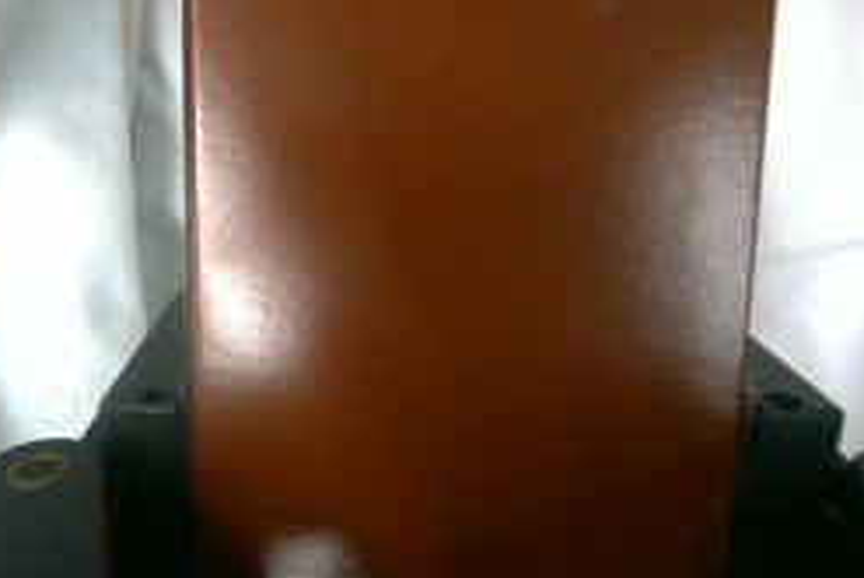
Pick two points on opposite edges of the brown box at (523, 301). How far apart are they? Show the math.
Actual size ≈ 5.1 cm
Edges: (194, 301), (746, 301)
Size in pixels = 746 − 194 = 552 px
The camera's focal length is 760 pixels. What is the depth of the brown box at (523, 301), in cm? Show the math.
Depth = focal length × actual size / size in pixels = 760 × 5.1 / 552 = 7.0 cm
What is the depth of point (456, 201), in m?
0.069
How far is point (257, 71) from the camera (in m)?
0.068
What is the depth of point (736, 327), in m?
0.070
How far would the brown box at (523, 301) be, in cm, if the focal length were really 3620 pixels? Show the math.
Depth = focal length × actual size / size in pixels = 3620 × 5.1 / 552 = 33.4 cm
